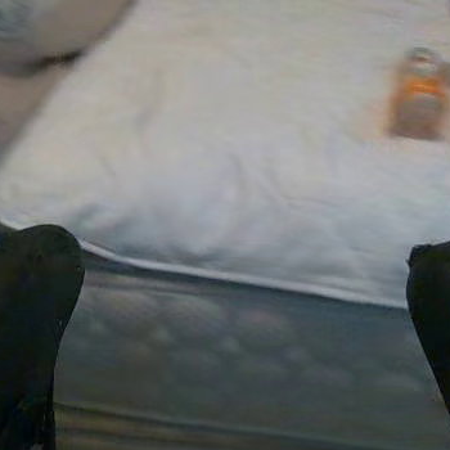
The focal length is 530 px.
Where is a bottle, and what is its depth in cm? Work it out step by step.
Pixel: (418, 98)
Opposite edges: (395, 89), (447, 99)
Size in pixels = sqrt((447 - 395)**2 + (99 - 89)**2) = 53 px
Real size ~ 5.3 cm
Distance from the camera = focal length * real size / size in pixels = 530 * 5.3 / 53 = 53.0 cm
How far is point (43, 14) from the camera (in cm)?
67.1
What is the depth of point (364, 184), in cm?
51.8
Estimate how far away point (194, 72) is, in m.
0.707
